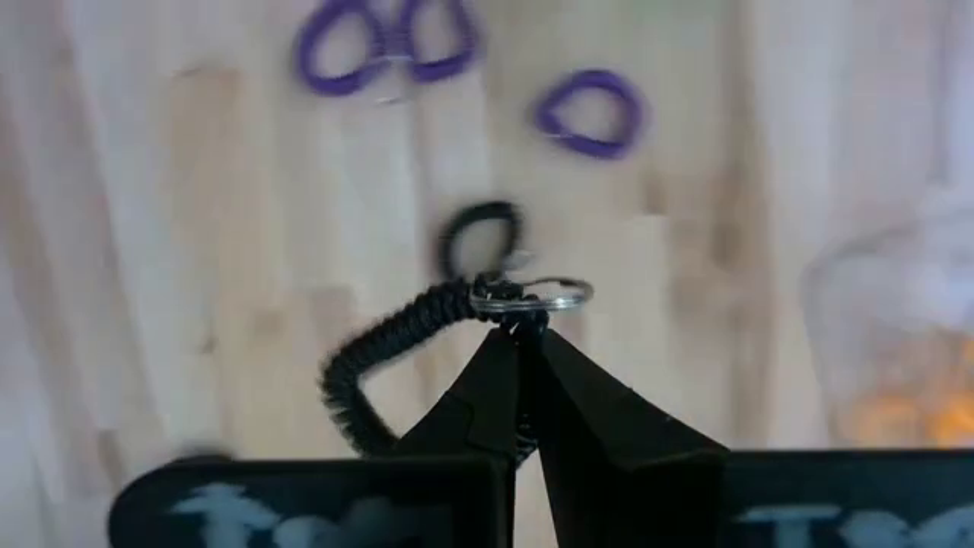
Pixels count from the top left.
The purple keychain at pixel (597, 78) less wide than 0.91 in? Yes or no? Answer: No.
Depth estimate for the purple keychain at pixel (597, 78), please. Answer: Looks like 0.252 m.
